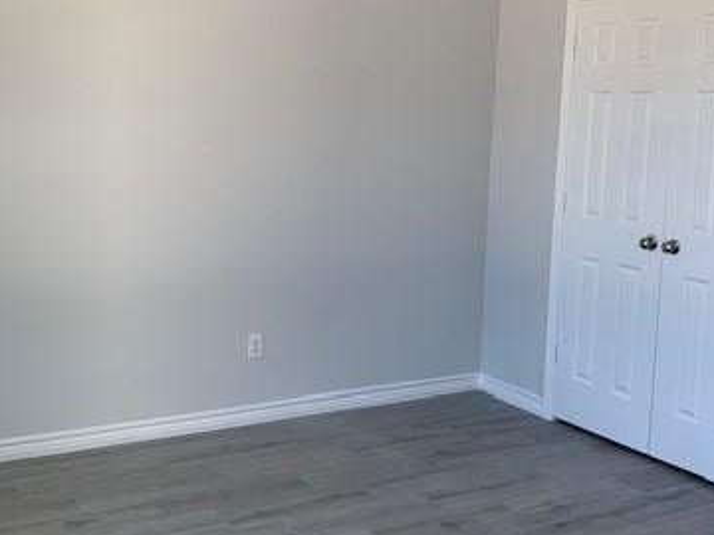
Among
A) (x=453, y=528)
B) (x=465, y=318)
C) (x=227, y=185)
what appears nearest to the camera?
(x=453, y=528)

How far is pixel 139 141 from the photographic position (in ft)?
13.3

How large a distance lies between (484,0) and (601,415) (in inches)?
84.7

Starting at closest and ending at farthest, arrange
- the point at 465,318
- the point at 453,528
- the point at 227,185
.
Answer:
the point at 453,528 < the point at 227,185 < the point at 465,318

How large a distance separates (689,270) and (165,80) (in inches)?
92.8

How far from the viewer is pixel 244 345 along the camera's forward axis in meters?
4.46

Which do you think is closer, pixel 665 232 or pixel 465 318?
pixel 665 232

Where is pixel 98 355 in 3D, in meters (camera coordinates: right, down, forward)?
(-1.11, 0.38, 4.11)

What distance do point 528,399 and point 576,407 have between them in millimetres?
336

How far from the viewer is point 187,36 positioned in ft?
13.4

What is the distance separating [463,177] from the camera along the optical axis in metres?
4.93

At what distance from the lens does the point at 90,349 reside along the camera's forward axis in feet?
13.4

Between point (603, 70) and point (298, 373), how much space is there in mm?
2021

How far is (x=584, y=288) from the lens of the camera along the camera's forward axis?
4504 mm

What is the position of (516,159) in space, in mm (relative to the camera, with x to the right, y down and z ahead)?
(819, -555, 4847)

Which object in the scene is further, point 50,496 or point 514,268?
point 514,268

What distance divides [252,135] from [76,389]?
1343 millimetres

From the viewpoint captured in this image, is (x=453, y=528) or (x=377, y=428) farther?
(x=377, y=428)

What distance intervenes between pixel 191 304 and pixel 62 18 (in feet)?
4.36

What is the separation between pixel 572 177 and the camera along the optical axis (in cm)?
450

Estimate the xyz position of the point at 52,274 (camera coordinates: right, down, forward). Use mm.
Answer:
(-1255, 27, 3956)

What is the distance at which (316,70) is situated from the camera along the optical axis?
442 cm

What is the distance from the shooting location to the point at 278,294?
177 inches
